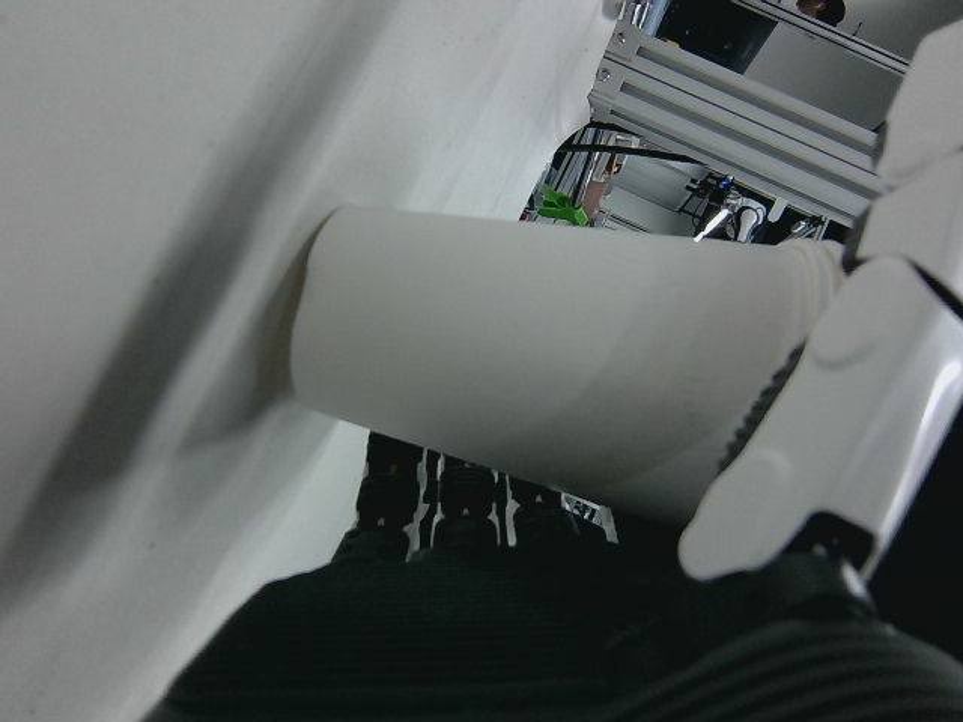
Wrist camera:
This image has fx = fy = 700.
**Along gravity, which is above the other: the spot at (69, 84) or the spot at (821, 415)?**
The spot at (821, 415)

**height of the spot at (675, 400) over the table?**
About 8.4 cm

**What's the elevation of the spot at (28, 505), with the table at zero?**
About 0.0 cm

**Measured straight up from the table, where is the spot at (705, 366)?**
About 8.6 cm

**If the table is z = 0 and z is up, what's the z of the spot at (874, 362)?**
About 9.3 cm

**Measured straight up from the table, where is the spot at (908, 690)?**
About 10.2 cm

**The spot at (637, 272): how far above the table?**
About 6.9 cm

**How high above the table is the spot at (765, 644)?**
About 9.1 cm

